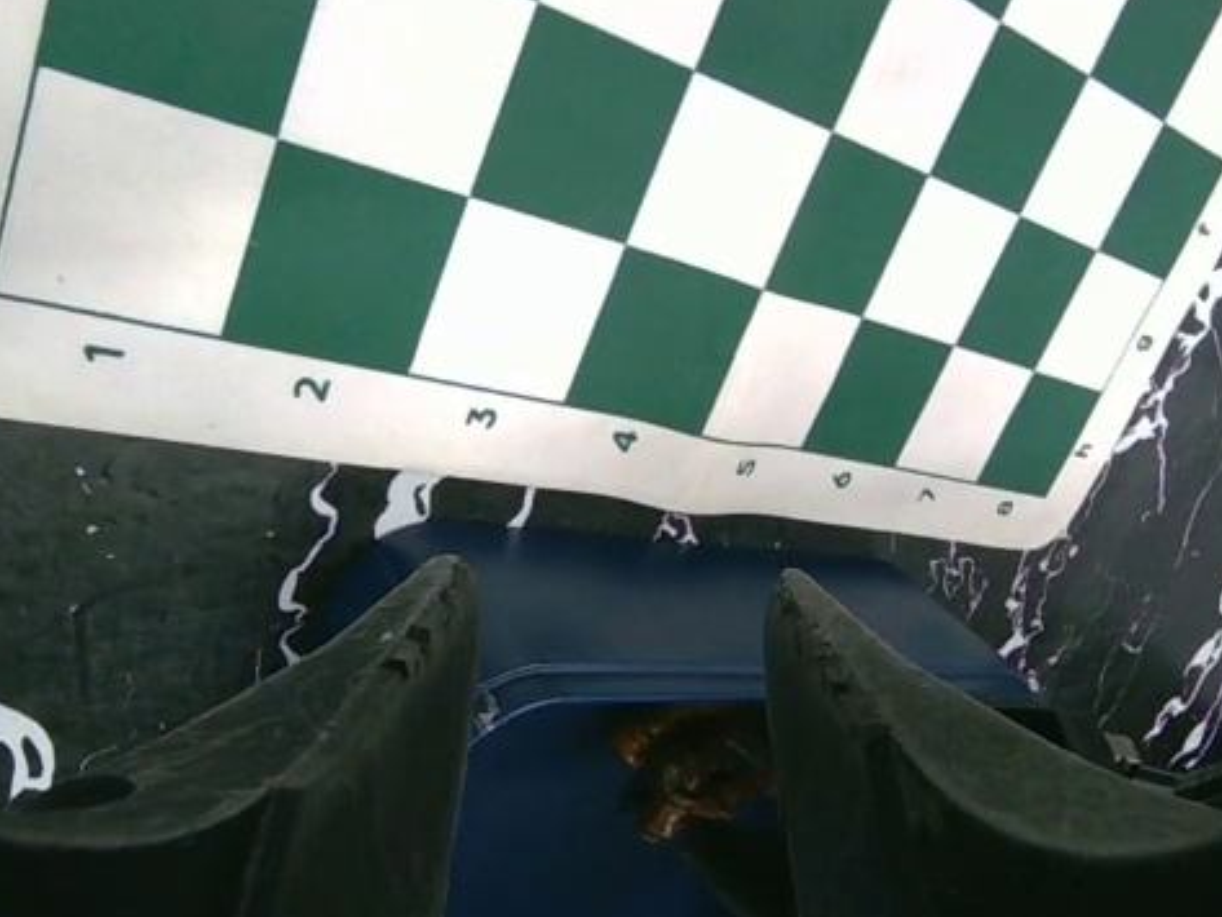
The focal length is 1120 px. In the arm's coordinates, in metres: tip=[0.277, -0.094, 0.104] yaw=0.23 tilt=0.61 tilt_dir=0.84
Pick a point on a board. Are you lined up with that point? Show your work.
Board: pixel (649, 161)
Where the gripper would land if lowered vertically: (392, 334)
Gap right in the picture ≈ 0.056 m
Gap up in the picture ≈ 0.026 m
Picture right, in the arm's axes = (cos(yaw), sin(yaw)) = (cos(0.23), sin(0.23)) = (0.974, 0.228)
Picture up, in the arm's axes = (-sin(yaw), cos(yaw)) = (-0.228, 0.974)
Move = gap right * picture right + gap up * picture up = 0.056 * (0.974, 0.228) + 0.026 * (-0.228, 0.974) = (0.049, 0.038) m
New position = tip + move = (0.277, -0.094) + (0.049, 0.038) = (0.326, -0.056) m
Distance to move = sqrt(0.049^2 + 0.038^2) = 0.062 m
Lined up (within 0.02 m)? 0.062 >= 0.02, so no
